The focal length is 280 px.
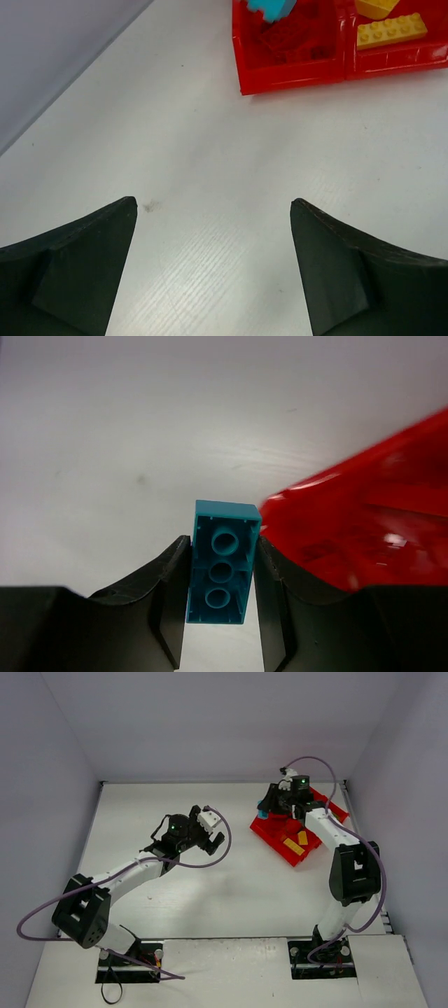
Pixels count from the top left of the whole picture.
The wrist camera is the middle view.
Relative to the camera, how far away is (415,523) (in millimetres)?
223

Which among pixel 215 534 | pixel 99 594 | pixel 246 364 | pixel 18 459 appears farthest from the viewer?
pixel 18 459

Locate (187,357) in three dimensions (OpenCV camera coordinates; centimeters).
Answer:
(-4.5, -19.1, 36.1)

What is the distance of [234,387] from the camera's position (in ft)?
1.064

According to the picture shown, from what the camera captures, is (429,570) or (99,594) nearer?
(99,594)

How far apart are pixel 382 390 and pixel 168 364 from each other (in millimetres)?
267

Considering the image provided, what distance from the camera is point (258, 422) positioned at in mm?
307

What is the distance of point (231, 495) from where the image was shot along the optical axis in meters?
0.317

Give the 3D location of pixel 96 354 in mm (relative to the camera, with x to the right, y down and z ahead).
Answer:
(-206, -243, 448)

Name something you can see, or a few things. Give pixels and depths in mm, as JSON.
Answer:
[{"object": "cyan lego", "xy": [222, 562], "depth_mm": 137}]

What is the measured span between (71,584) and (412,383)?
513 millimetres

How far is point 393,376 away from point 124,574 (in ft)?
1.272

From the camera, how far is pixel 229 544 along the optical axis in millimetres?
131

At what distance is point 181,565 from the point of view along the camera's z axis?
113 mm

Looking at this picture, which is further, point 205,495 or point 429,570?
point 205,495

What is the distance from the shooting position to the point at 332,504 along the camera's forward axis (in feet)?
0.838

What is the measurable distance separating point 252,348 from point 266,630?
316mm

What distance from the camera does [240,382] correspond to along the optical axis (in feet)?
1.054
